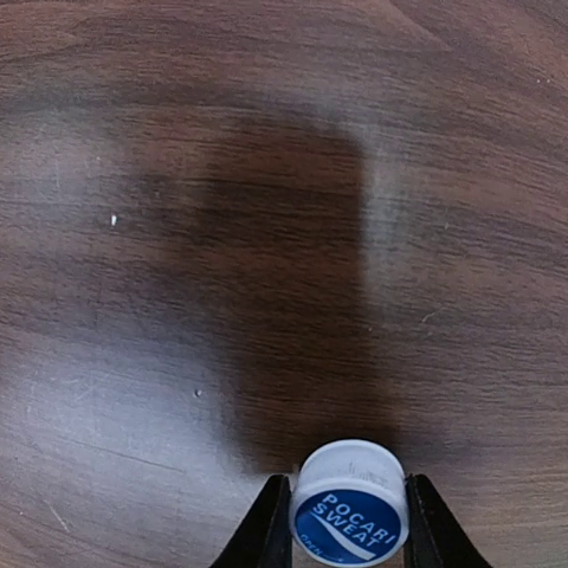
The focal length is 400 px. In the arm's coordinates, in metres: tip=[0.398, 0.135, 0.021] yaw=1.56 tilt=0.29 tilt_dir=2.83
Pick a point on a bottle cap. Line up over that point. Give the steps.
Bottle cap: at (348, 515)
Spot straight below the gripper: (348, 496)
Gap right in the image: about -0.001 m
Gap up in the image: about 0.007 m, after correcting for the viewing angle (in raw pixels, the point is below the landing spot)
Image right, in the arm's axes = (cos(yaw), sin(yaw)) = (cos(1.56), sin(1.56)) = (0.011, 1.000)
Image up, in the arm's axes = (-sin(yaw), cos(yaw)) = (-1.000, 0.011)
Move = gap right * image right + gap up * image up = -0.001 * (0.011, 1.000) + 0.007 * (-1.000, 0.011) = (-0.007, -0.001) m
Goal = tip + move = (0.398, 0.135) + (-0.007, -0.001) = (0.391, 0.134) m
Length of the move = sqrt((-0.007)^2 + (-0.001)^2) = 0.007 m
Lined up before the move (within 0.02 m)? 0.007 < 0.02, so yes
